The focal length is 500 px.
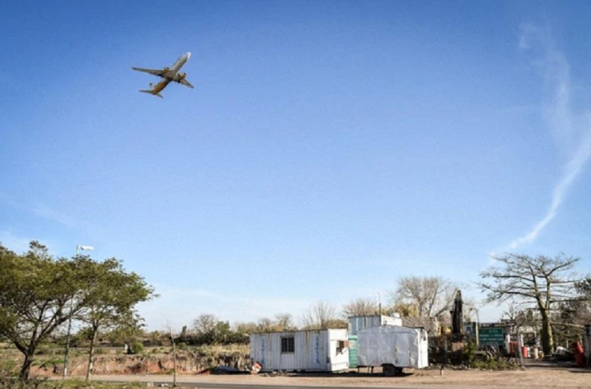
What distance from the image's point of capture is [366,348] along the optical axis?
103 ft

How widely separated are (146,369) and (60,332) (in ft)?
50.4

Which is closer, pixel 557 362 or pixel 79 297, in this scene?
pixel 79 297

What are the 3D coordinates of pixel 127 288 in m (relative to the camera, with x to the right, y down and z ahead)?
(-9.06, 5.09, 27.02)

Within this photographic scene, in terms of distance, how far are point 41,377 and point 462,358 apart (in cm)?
2739

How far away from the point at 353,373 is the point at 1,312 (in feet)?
69.6

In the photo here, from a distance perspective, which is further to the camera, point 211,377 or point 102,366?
point 102,366

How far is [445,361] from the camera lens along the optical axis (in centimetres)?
3447

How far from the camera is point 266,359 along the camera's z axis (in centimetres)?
3653

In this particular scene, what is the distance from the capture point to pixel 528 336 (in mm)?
54156

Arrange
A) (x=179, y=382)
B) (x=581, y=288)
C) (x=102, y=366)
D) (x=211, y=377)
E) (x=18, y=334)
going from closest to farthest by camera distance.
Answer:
1. (x=18, y=334)
2. (x=179, y=382)
3. (x=211, y=377)
4. (x=102, y=366)
5. (x=581, y=288)

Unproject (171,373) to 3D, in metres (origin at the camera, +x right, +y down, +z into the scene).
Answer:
(-9.65, 14.00, 39.09)

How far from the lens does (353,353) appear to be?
37.1 m

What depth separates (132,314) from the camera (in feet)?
90.7

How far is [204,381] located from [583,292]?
42.3m

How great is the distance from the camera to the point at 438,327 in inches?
1806

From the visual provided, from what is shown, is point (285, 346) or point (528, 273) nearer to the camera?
point (285, 346)

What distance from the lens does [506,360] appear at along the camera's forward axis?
33.0 meters

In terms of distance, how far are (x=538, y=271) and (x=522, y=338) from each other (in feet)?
22.2

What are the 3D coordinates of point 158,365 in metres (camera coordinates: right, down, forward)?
(-11.42, 14.20, 41.69)

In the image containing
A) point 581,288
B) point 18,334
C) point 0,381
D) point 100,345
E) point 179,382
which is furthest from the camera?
point 100,345

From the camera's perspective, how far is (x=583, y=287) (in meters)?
51.6

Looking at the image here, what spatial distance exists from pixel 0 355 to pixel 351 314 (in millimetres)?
47667
